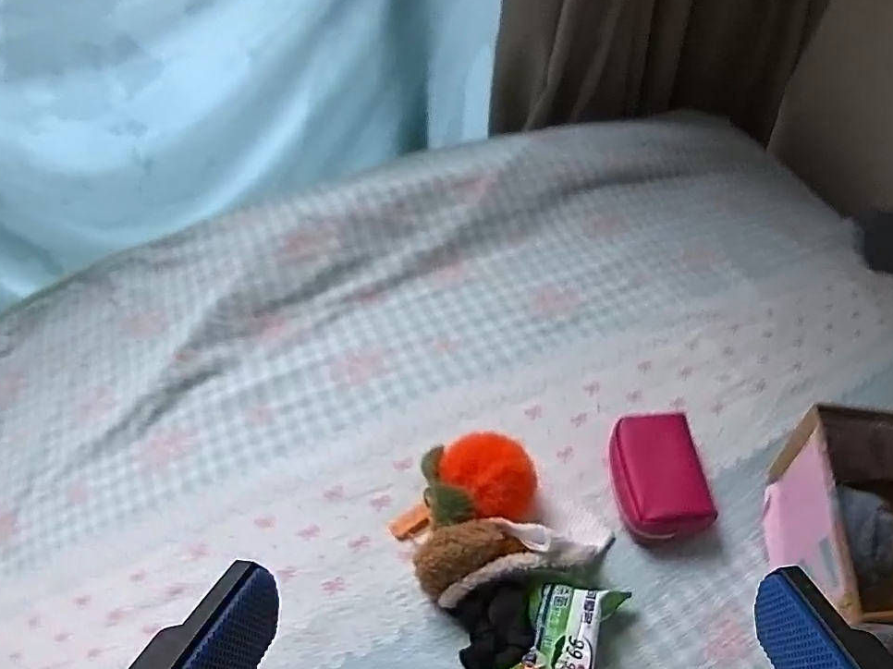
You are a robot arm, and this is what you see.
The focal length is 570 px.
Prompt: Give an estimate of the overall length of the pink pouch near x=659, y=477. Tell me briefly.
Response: I'd guess 10.4 cm.

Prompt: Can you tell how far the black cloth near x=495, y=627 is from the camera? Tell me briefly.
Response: About 36.4 cm from the camera.

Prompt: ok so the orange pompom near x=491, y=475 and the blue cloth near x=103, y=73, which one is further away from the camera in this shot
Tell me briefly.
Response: The blue cloth lies farther out.

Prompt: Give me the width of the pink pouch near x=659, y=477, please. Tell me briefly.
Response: It's about 7.2 cm across.

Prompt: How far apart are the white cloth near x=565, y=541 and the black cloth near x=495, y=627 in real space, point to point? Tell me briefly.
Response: The distance is about 7.5 cm.

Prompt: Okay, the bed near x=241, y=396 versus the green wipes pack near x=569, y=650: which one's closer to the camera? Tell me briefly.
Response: The green wipes pack.

